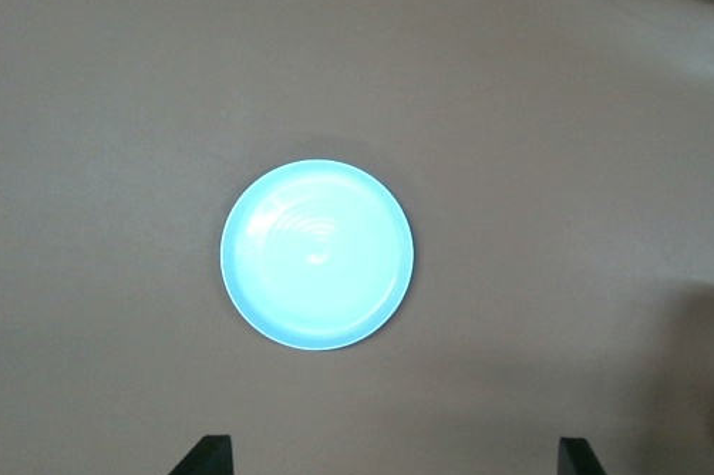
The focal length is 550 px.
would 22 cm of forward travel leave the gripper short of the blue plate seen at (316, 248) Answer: Yep.
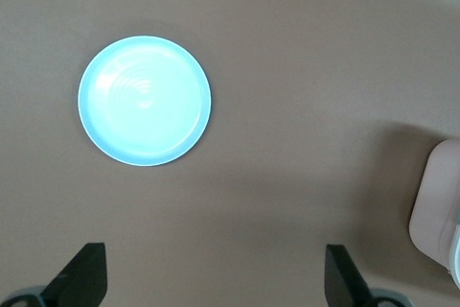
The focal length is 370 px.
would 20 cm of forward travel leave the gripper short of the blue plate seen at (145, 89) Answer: Yep.
